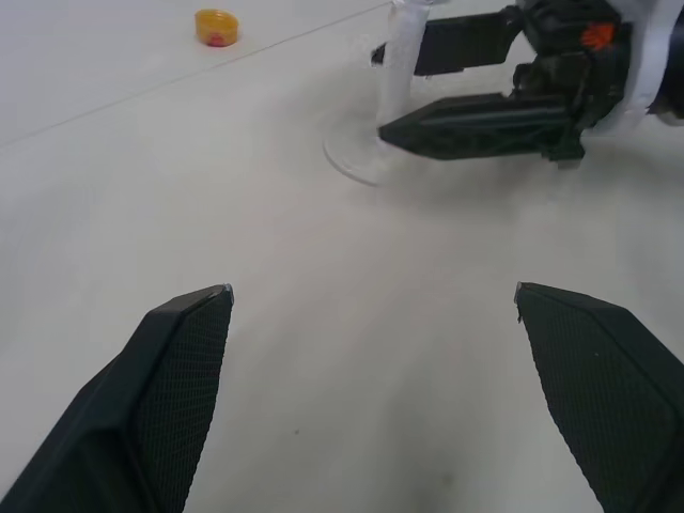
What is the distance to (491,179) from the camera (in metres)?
0.23

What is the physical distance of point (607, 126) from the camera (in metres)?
0.18

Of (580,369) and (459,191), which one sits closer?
(580,369)

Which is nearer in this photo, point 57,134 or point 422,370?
point 422,370

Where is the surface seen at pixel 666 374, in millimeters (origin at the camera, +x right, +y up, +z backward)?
(48, -17, -61)

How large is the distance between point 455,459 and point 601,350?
0.09 meters

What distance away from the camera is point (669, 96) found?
0.592 feet

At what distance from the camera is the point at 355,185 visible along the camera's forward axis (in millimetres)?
220

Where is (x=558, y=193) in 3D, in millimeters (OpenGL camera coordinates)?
(119, 36, -230)

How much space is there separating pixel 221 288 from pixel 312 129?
0.17 meters

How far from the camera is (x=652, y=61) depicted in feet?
0.53

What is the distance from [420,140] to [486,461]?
4.95 inches

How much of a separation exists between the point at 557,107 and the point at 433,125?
51mm

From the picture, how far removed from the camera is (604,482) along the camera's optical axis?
0.07 metres

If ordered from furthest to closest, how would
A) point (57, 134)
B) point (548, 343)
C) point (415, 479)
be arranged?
point (57, 134)
point (415, 479)
point (548, 343)

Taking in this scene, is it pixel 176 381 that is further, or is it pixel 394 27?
pixel 394 27

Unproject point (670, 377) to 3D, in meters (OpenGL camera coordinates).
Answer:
(0.048, -0.017, -0.060)

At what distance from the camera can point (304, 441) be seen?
0.13 m

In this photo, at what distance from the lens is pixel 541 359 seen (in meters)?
0.09

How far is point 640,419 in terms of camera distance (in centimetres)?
6.2

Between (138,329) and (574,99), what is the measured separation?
0.597 ft

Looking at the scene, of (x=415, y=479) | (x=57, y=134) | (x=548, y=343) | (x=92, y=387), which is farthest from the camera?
(x=57, y=134)

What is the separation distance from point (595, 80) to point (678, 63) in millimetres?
37
